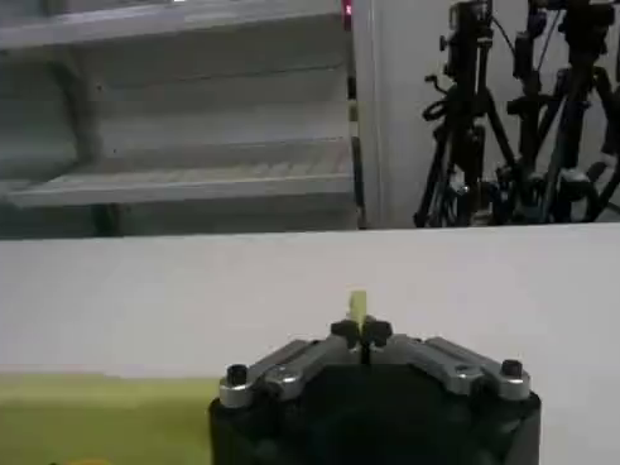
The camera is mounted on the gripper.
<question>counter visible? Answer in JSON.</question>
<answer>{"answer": true}</answer>
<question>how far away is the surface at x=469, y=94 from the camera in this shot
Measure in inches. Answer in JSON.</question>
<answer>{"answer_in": 32.6}</answer>
